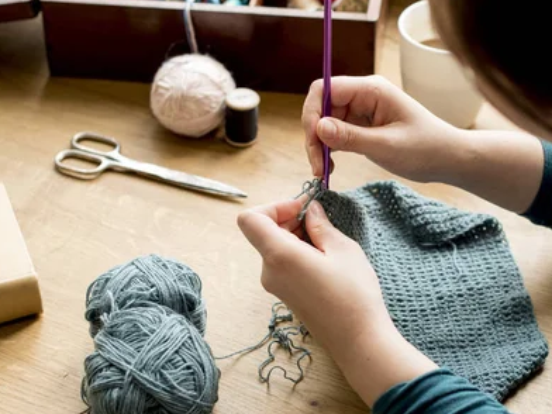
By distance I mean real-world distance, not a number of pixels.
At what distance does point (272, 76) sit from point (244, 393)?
45cm

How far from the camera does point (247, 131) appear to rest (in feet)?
3.23

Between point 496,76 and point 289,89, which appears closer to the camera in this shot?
point 496,76

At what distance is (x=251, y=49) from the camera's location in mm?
1047

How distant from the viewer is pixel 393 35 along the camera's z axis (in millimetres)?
1161

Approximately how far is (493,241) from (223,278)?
0.26m

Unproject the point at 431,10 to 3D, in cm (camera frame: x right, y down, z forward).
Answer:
(8, -11, 48)

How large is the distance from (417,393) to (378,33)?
1.71 feet

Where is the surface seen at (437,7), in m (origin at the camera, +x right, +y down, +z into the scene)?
(0.09, -0.11, 0.47)

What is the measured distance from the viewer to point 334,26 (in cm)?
100

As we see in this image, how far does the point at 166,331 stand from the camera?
0.69 metres

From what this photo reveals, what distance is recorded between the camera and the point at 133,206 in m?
0.91

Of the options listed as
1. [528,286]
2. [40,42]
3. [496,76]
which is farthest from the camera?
[40,42]

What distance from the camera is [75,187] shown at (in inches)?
36.7

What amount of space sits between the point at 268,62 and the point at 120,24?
7.0 inches

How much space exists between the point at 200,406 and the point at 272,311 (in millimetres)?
152

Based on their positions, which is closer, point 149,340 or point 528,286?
point 149,340

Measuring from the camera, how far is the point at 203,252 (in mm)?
860

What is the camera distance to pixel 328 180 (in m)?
0.85

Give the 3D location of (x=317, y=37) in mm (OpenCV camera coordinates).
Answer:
(47, -193, 1020)

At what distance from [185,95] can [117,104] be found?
12 cm

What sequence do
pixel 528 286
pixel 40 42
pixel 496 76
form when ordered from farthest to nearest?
pixel 40 42 → pixel 528 286 → pixel 496 76

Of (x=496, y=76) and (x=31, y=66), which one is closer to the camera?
(x=496, y=76)
